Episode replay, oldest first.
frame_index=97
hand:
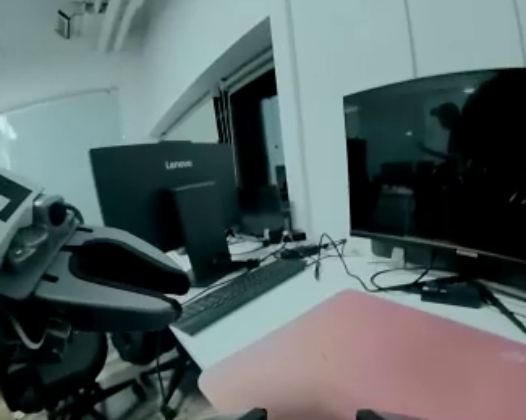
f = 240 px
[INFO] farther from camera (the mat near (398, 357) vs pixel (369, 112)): Pixel (369, 112).
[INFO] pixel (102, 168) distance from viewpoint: 59.9 cm.
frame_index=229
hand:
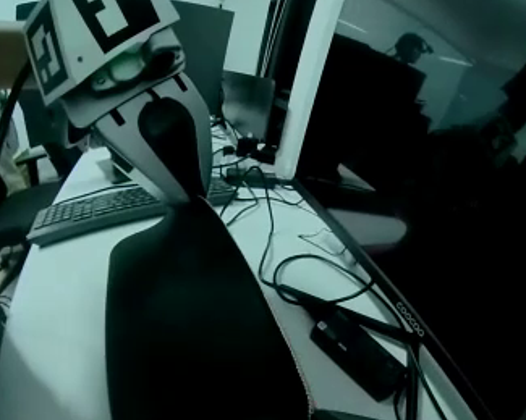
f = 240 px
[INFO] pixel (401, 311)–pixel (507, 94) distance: 21.8 cm.
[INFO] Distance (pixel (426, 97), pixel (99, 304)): 44.8 cm.
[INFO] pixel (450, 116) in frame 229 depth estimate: 17.4 cm.
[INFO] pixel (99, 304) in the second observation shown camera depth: 30.3 cm.
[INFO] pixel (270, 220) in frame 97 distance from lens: 112.6 cm.
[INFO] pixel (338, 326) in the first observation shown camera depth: 39.4 cm.
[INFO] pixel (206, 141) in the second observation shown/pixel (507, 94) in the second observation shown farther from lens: Pixel (206, 141) in the second observation shown.
